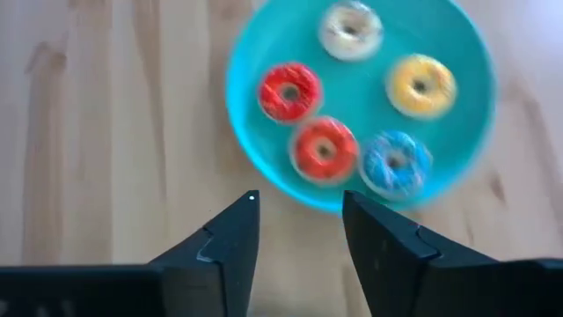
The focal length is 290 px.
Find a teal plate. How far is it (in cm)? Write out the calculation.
Pixel: (251, 128)
Edges: (226, 106), (494, 106)
Size in pixels = 494 − 226 = 268 px
Real size ≈ 19.7 cm
Distance = focal length × real size / size in pixels = 290 × 19.7 / 268 = 21.3 cm
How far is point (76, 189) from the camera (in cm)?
23.7
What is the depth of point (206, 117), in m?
0.241
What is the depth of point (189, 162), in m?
0.235
